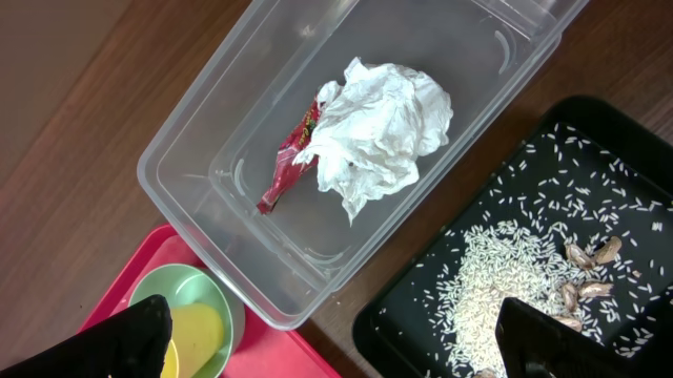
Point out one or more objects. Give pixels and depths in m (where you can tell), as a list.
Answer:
- red wrapper (284,172): 0.329 m
- green bowl (180,289): 0.350 m
- yellow cup (200,331): 0.306 m
- black tray (422,314): 0.307 m
- clear tub (189,167)

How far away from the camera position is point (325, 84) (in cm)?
32.1

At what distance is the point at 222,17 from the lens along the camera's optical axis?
385 mm

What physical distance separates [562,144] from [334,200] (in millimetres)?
204

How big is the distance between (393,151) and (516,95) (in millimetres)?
123

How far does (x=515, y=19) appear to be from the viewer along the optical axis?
302mm

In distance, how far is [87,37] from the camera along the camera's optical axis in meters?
0.435

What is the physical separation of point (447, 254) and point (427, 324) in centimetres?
6.6

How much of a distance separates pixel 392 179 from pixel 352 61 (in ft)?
0.372

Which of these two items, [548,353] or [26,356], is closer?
[548,353]

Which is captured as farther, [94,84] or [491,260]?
[94,84]

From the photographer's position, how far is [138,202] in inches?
15.68

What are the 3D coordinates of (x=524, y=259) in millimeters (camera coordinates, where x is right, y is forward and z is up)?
(162, 288, -61)

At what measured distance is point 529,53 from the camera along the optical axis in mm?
298

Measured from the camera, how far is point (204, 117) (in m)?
0.292

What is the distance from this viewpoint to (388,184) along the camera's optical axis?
299mm

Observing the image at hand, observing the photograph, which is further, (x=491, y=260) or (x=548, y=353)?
(x=491, y=260)

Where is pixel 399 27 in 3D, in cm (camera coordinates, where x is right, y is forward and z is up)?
(6.4, 32.9, 15.5)
